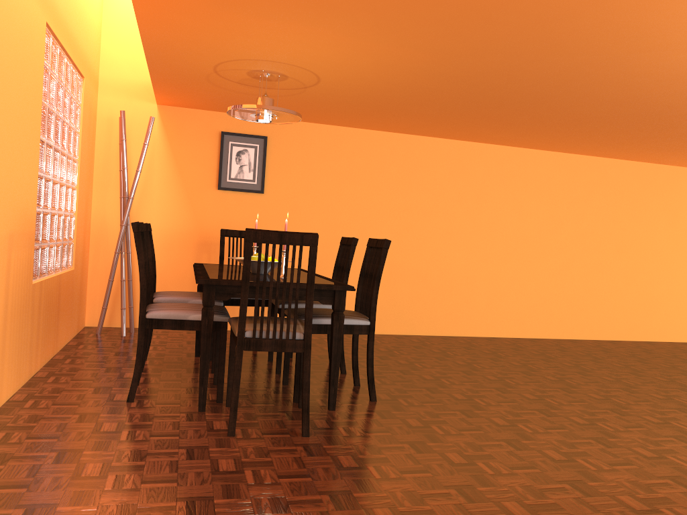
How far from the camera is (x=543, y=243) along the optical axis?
543 centimetres

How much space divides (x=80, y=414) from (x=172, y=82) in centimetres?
224

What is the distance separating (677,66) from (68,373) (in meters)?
3.36

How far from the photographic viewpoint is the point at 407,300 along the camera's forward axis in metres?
5.12

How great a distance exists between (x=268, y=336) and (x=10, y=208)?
118 cm

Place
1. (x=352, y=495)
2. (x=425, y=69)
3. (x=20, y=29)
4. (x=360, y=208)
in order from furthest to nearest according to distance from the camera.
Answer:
1. (x=360, y=208)
2. (x=425, y=69)
3. (x=20, y=29)
4. (x=352, y=495)

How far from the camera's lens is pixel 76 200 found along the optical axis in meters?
3.88

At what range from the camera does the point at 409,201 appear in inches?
200

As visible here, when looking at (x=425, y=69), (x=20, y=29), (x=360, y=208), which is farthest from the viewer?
(x=360, y=208)

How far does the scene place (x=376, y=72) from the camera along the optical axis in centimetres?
328

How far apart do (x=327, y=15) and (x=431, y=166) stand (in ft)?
9.10

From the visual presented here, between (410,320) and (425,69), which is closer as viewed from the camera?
(425,69)

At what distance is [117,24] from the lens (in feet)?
14.5

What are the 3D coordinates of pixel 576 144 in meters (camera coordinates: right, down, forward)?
(1.96, -0.95, 5.00)

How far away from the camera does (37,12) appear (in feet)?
8.66

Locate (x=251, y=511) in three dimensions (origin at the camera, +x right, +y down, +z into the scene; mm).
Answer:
(-258, 716, 1673)

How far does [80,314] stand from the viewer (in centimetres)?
423

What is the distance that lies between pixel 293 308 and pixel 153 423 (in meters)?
1.16

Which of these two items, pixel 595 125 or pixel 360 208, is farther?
pixel 360 208

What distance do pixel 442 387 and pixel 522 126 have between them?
86.0 inches

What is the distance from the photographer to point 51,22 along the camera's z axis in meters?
2.91

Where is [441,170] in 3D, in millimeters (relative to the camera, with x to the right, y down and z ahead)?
(845, -752, 5147)

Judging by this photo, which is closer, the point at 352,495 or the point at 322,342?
the point at 352,495
